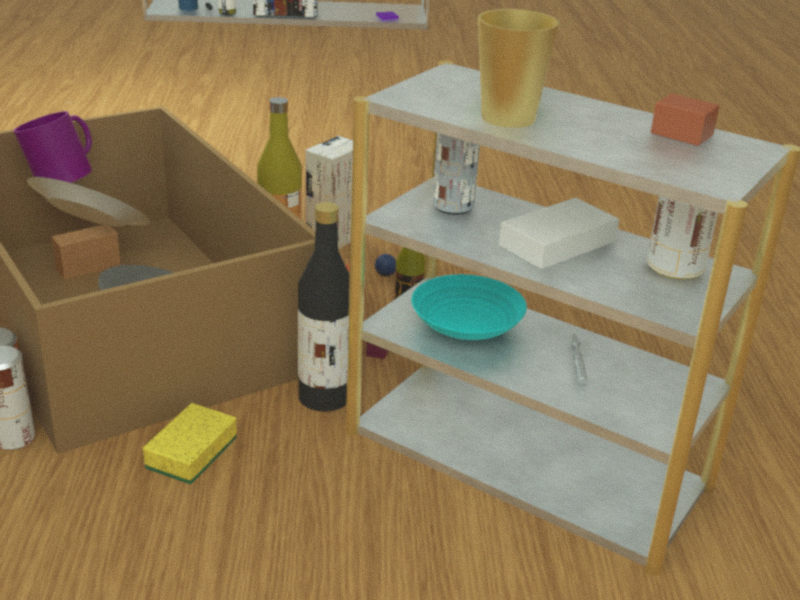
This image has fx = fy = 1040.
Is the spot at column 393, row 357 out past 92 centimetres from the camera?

yes

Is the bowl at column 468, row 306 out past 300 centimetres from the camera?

no

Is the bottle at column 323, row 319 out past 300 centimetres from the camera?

no

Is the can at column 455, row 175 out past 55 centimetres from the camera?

yes

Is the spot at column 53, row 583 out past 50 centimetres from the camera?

yes

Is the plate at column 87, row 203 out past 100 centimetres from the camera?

yes

